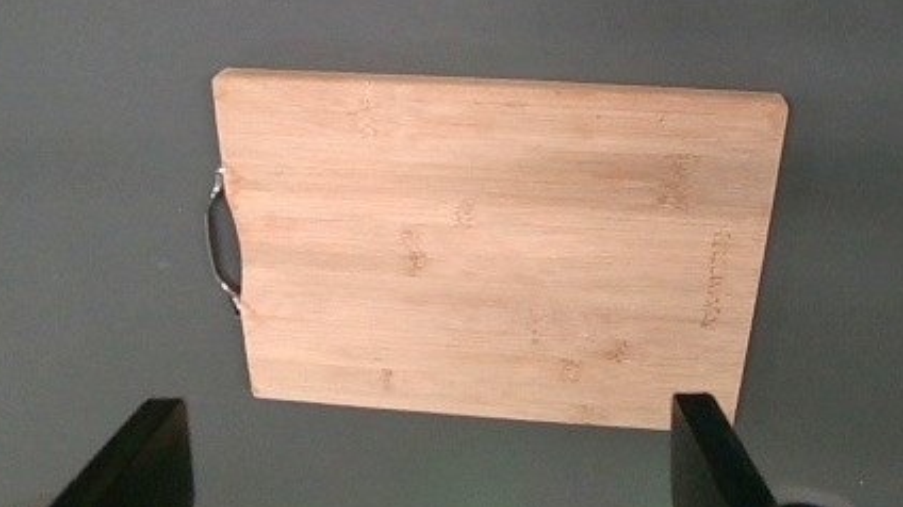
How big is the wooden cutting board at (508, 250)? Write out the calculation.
True span: about 32.2 cm
Endpoints: (240, 237), (761, 263)
Span in pixels = sqrt((761 - 240)^2 + (263 - 237)^2) = 522 px
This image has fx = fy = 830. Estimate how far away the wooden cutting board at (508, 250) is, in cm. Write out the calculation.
Distance = focal length * true span / span in pixels = 830 * 32.2 / 522 = 51.2 cm
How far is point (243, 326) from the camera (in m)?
0.550
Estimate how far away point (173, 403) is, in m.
0.147
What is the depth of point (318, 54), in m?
0.482
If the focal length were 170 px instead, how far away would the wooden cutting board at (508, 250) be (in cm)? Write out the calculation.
Distance = focal length * true span / span in pixels = 170 * 32.2 / 522 = 10.5 cm
